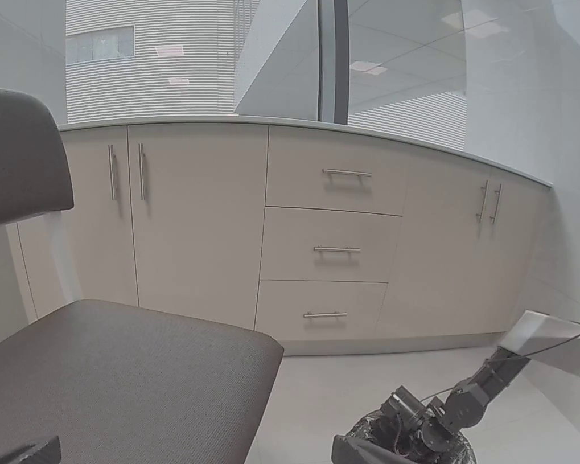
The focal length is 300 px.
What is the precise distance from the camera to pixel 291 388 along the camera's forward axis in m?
0.90

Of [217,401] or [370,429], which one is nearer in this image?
[217,401]

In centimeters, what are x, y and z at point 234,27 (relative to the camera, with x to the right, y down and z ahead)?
(-17.7, -90.8, 120.1)

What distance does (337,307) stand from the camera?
99.9 cm

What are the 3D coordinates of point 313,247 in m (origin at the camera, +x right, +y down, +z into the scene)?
(0.071, 0.047, 0.921)

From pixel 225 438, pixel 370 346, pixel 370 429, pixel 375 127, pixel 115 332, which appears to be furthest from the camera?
pixel 375 127

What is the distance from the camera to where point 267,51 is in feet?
4.17

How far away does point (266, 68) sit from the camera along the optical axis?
129.1cm

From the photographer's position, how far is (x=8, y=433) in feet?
0.45

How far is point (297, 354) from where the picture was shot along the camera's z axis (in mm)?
1083

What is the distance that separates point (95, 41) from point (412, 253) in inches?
59.81

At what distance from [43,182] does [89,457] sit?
392 mm

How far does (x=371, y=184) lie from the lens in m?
0.93

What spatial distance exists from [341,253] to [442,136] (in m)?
1.02

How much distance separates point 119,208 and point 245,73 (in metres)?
0.87

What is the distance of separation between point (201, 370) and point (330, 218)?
684mm

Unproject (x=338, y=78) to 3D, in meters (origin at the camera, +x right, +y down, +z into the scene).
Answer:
(0.231, -0.648, 1.269)

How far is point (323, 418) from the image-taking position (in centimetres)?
78.8

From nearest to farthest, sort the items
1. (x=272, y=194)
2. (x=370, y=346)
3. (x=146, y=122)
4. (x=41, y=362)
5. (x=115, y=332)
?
(x=41, y=362), (x=115, y=332), (x=146, y=122), (x=272, y=194), (x=370, y=346)

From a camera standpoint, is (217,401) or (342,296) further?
(342,296)

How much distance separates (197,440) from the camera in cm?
19.9

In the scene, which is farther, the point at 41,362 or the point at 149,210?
the point at 149,210

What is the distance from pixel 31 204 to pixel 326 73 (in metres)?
1.30
